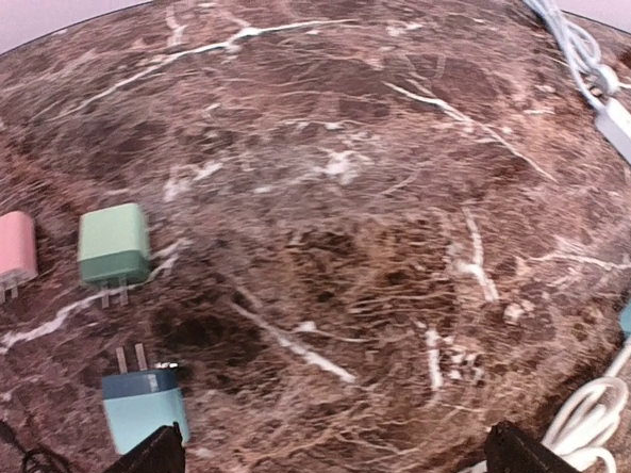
1. If the gripper travels 7 centimeters the way it's pointing, do its fingertips pass the point level with the square dark green socket block seen at 114,237? (yes/no)
no
2. For the pink plug seen at 17,231 to end up at the square dark green socket block seen at 114,237, does it shift right or left?
right
